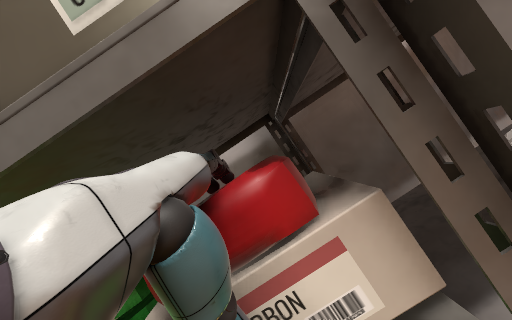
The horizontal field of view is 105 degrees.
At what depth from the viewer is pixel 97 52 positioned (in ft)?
0.409

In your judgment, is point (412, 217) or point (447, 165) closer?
point (447, 165)

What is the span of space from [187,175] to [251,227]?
67 millimetres

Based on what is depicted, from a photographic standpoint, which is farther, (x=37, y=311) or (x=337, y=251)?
(x=337, y=251)

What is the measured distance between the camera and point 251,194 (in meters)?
0.152

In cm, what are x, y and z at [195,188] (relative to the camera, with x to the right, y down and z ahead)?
(-3.7, 1.8, 12.3)

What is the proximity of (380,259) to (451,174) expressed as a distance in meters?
0.078

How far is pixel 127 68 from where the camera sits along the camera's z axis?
4.90 inches

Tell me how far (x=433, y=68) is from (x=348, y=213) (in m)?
0.105

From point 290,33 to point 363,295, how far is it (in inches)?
9.59

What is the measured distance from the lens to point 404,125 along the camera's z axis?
117mm

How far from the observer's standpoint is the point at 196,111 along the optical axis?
28.7 centimetres

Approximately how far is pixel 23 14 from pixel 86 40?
5.4 centimetres

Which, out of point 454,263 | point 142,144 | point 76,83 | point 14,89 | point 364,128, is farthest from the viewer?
point 364,128

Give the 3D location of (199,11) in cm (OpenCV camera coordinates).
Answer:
(-3.5, -9.3, 12.4)

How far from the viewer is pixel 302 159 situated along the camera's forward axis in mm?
604

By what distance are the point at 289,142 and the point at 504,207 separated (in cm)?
51.2

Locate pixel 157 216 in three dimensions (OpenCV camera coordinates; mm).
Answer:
(-41, 23, 82)

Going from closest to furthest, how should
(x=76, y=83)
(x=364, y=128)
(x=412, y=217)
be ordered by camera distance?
(x=76, y=83) < (x=412, y=217) < (x=364, y=128)

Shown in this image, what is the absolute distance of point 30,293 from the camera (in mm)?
46

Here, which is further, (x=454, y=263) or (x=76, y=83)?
(x=454, y=263)

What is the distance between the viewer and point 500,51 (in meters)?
0.091

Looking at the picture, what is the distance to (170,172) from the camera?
0.105 m
